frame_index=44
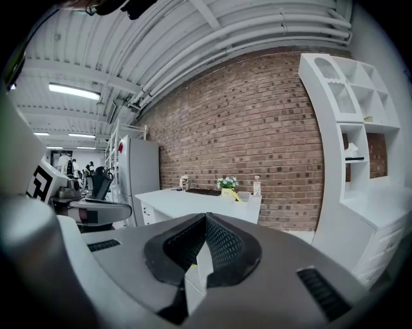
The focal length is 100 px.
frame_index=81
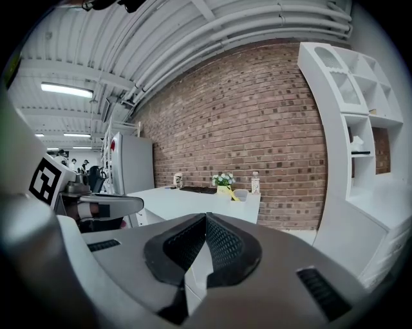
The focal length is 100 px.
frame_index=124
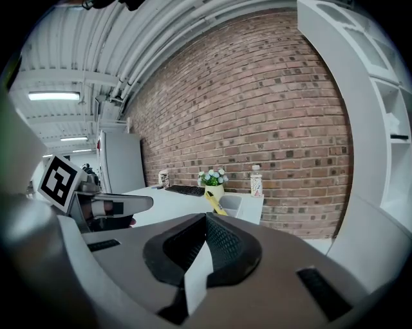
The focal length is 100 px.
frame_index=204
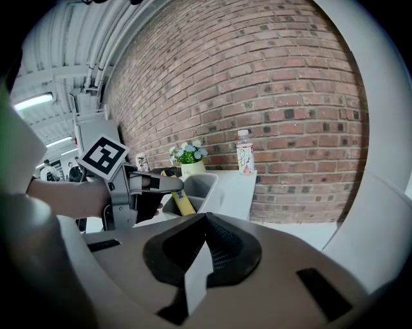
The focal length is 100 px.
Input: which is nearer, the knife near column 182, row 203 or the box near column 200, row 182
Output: knife
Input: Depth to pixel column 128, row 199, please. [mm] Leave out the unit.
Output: 111
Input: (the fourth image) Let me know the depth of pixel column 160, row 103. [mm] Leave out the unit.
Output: 580
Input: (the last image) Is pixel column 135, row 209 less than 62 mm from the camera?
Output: Nope
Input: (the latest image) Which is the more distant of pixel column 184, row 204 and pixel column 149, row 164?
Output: pixel column 149, row 164
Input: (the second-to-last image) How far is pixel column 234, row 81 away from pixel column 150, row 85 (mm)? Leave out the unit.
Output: 1394
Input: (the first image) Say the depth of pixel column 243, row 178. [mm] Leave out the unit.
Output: 904
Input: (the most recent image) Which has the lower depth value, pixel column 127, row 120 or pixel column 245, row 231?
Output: pixel column 245, row 231
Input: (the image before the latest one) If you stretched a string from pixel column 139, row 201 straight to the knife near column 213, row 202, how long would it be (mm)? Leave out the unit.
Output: 246
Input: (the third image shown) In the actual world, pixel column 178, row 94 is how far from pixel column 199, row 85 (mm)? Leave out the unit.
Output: 257
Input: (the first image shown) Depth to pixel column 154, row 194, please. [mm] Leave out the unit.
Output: 1006
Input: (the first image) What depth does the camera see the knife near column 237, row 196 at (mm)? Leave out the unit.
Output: 588
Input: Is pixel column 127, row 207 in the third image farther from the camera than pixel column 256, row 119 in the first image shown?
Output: Nope
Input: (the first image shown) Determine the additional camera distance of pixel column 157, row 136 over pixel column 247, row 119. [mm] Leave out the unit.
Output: 806
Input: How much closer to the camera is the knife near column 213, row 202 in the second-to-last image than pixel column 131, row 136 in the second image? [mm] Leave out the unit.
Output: 814
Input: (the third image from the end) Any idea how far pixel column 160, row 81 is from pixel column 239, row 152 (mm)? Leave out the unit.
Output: 1709
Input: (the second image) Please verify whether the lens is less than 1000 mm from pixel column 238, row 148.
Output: Yep
